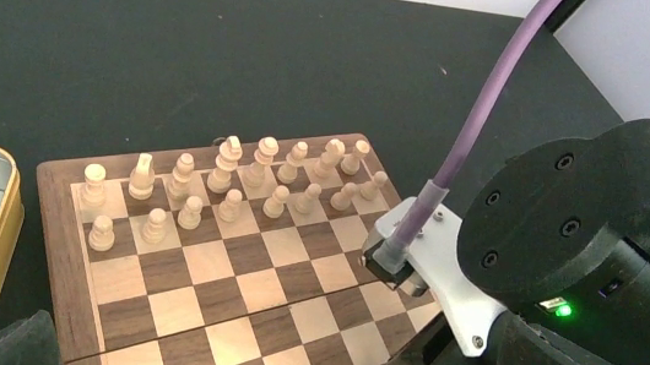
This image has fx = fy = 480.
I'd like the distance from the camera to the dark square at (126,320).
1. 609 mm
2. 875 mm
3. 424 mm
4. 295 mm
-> 4. 295 mm
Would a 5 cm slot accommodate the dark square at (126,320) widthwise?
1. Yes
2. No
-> 1. Yes
